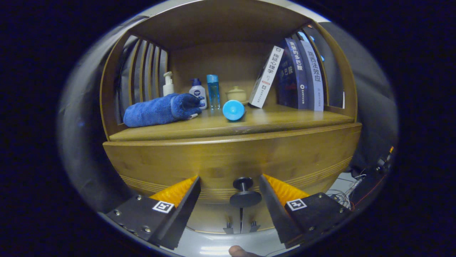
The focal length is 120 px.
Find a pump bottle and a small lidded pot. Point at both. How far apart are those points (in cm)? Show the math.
Pump bottle: at (168, 84), depth: about 34.1 cm
Small lidded pot: at (236, 94), depth: about 35.6 cm
Offset in the image plane: about 24.9 cm
Depth offset = 35.6 - 34.1 = 1.5 cm
Straight-line distance = sqrt(offset in the image plane^2 + depth offset^2) = sqrt(24.9^2 + 1.5^2) = 24.9 cm
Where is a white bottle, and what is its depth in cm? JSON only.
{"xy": [198, 93], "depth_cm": 38.7}
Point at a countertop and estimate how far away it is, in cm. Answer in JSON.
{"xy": [285, 119], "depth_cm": 15.7}
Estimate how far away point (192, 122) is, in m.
0.197
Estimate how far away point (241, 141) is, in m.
0.123
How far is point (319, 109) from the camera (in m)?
0.236
